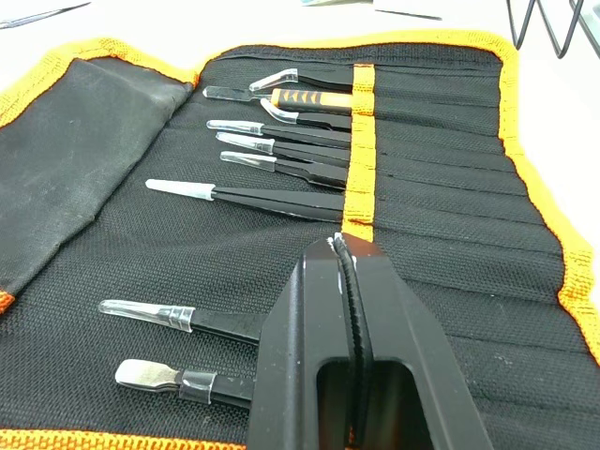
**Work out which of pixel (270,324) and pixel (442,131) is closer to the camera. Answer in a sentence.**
Pixel (270,324) is the nearer one.

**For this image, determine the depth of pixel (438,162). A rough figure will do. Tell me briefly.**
0.15 meters or so.

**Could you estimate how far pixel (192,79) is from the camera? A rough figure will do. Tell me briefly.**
Roughly 0.19 meters.

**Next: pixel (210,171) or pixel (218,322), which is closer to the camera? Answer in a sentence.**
The nearer one is pixel (218,322).

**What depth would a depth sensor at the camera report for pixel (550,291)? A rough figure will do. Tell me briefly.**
Close to 0.11 meters.

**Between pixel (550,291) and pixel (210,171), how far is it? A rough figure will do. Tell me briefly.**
Best guess: 0.12 meters.

